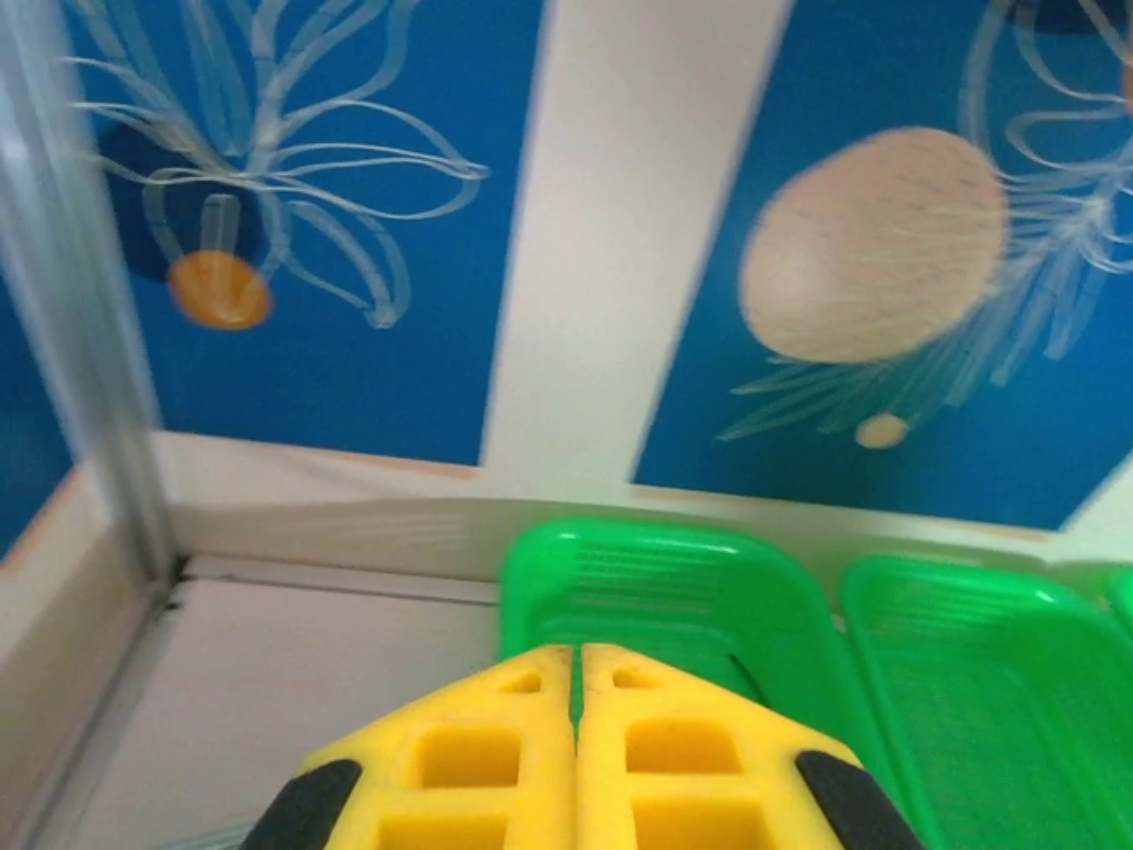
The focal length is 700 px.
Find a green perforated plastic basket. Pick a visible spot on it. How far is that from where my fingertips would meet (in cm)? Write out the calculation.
Where the fingertips would meet: at (579, 683), depth ≈ 9.4 cm
Green perforated plastic basket: at (714, 602), depth ≈ 62.4 cm
Forward = object depth − fingertip depth = 62.4 − 9.4 = 53.0 cm
Right of the fingertips ≈ 13.0 cm
Down from the fingertips ≈ 12.6 cm
Distance = √(forward² + right² + down²) = √(53.0² + 13.0² + 12.6²) = 56.0 cm
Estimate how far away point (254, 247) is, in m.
0.442
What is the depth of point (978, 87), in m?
0.392
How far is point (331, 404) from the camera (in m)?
0.525
